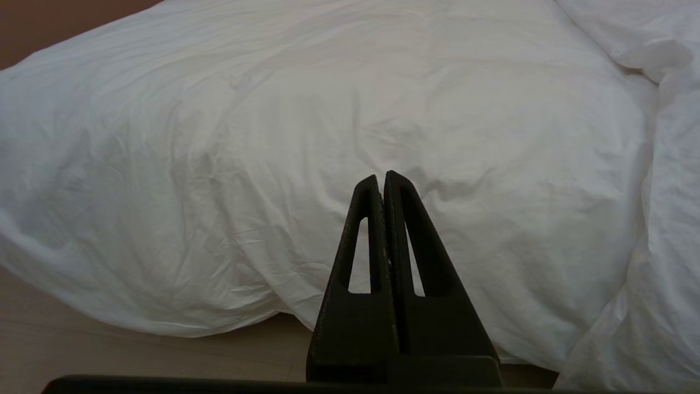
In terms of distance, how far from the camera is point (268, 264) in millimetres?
525

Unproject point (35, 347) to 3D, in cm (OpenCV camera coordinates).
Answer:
(-76.3, 35.1, 85.8)

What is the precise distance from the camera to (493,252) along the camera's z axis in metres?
0.474

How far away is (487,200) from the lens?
464 millimetres

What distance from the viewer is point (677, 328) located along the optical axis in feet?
1.361

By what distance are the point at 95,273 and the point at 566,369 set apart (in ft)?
2.652

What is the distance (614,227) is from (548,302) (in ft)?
0.424

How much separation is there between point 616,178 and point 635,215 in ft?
0.164

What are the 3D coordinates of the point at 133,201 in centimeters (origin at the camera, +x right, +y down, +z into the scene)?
(-34.6, -0.2, 56.5)

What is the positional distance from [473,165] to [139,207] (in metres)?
0.508

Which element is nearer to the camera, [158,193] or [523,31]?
[158,193]

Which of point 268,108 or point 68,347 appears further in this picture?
point 68,347

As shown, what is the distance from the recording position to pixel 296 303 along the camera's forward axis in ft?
1.821

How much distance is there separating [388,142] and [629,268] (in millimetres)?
344

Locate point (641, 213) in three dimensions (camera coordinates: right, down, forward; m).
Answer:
(0.352, 0.014, 0.433)

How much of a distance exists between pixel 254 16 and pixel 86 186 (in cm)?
51.2

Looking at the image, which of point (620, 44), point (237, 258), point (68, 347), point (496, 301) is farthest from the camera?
point (68, 347)

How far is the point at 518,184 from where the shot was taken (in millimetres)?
459

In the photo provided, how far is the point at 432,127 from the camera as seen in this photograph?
490 mm

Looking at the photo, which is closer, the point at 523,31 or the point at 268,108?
the point at 268,108

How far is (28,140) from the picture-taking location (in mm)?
577

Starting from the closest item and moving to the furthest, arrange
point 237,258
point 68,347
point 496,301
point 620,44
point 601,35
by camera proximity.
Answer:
point 496,301, point 237,258, point 620,44, point 601,35, point 68,347

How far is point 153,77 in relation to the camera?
0.588m
